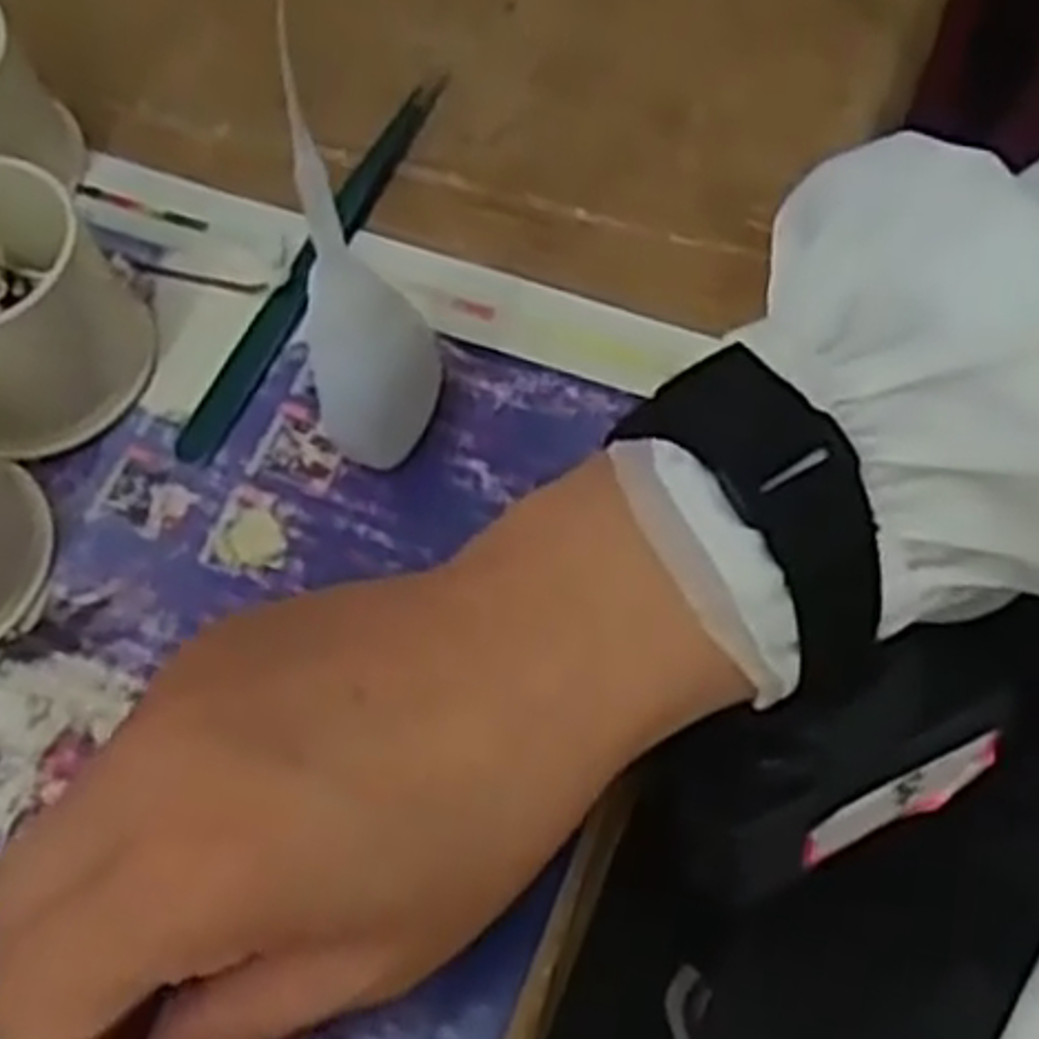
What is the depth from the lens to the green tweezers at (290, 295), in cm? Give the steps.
Edge pixels: (435, 79), (186, 461)
True size across the view ≈ 11.9 cm
Apparent size = sqrt((435 - 186)^2 + (461 - 79)^2) = 456 px
Focal length ≈ 1410 px
Distance from the camera = focal length * true size / apparent size = 1410 * 11.9 / 456 = 36.8 cm
